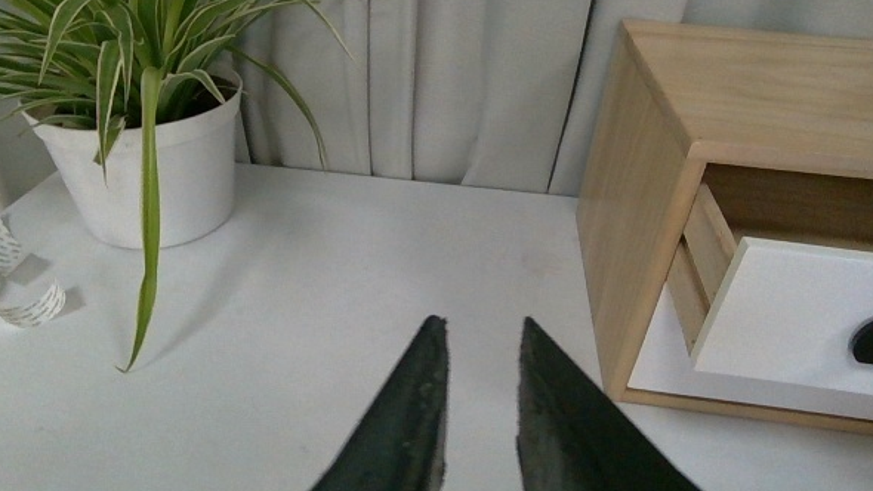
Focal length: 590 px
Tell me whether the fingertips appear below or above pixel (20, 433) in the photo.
In the photo, the fingertips are above pixel (20, 433).
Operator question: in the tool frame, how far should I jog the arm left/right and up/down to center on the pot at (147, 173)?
The sideways and vertical offset from the gripper's axis to the pot at (147, 173) is 19.6 cm left and 10.2 cm down.
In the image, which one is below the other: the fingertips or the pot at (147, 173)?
In the image, the fingertips are below the pot at (147, 173).
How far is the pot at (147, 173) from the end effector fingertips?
About 36.6 cm straight-line.
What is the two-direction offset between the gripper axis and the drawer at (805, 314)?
Move the gripper 16.8 cm right and 10.0 cm down.
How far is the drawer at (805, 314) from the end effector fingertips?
About 23.7 cm straight-line.
